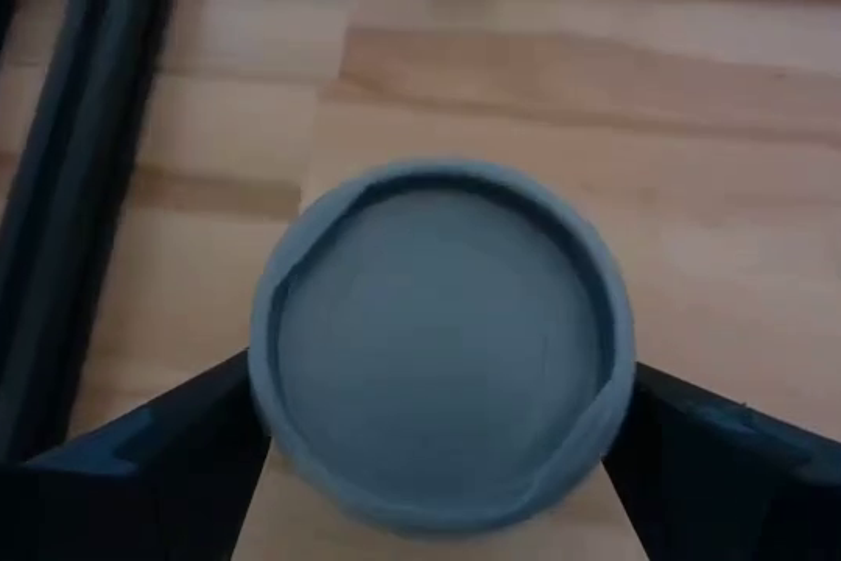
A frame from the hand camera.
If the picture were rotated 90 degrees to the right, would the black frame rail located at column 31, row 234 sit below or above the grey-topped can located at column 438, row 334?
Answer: above
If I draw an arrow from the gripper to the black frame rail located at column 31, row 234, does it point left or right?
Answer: left
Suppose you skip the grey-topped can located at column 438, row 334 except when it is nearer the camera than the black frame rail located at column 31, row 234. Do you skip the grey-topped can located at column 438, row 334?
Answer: no
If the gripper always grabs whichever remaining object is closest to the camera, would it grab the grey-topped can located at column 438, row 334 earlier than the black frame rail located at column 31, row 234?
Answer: yes
